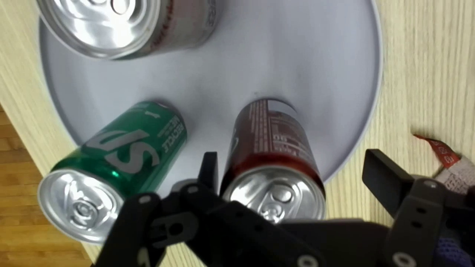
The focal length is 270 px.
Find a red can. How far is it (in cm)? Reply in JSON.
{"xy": [271, 180], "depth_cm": 13.7}
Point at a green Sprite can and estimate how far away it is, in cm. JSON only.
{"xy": [116, 168], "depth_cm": 15.3}
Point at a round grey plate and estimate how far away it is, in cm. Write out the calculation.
Location: (292, 51)
Opposite edges: (57, 110), (380, 80)
Size in the image = √((380 − 57)² + (110 − 80)²) = 324 px
Real size ≈ 26.1 cm
Distance from the camera = focal length × real size ÷ size in the image = 270 × 26.1 ÷ 324 = 21.8 cm
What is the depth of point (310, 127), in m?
0.23
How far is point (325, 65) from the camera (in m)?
0.20
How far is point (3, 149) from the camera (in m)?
1.14
